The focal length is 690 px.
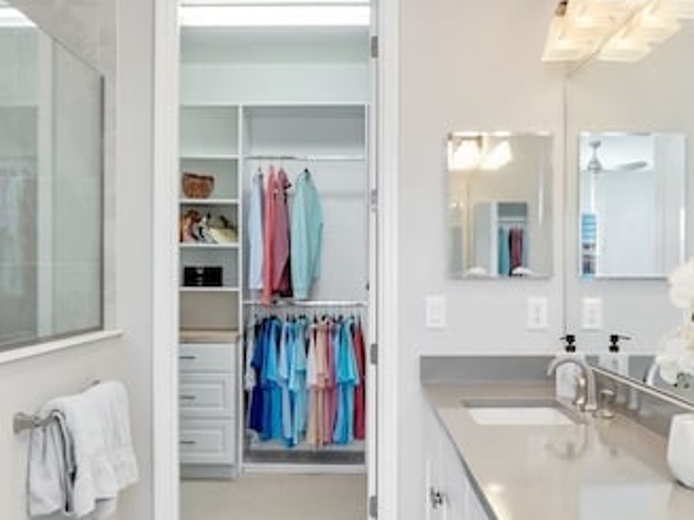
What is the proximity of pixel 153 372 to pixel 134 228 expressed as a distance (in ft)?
1.87

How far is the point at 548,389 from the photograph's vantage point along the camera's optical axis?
253cm

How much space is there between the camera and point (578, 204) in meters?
2.59

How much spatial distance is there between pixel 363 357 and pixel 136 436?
7.05 feet

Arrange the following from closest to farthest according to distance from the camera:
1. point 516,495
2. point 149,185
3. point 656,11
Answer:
1. point 516,495
2. point 656,11
3. point 149,185

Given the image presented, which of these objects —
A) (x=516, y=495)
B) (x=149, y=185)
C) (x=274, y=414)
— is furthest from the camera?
(x=274, y=414)

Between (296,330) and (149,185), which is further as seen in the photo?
(296,330)

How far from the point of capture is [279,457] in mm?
4717

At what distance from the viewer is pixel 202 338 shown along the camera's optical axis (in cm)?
439

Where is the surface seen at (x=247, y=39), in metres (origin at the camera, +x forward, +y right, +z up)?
(4.44, -0.64, 1.40)

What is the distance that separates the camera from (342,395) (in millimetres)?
4599

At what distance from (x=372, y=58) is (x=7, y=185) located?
1480 mm

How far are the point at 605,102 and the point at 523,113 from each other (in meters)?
0.41

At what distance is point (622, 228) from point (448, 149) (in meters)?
0.73

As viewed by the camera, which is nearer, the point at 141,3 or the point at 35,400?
the point at 35,400

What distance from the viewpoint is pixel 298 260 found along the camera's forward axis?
15.4 ft

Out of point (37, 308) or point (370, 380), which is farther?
point (370, 380)

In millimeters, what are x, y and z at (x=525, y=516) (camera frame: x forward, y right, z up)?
(1221, 314, -454)

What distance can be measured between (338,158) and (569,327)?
2.58m

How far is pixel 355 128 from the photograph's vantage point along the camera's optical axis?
4975 millimetres

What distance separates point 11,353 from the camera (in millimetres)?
1927

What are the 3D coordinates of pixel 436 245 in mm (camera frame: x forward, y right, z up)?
(2722, 347, 56)

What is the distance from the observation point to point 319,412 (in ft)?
15.1
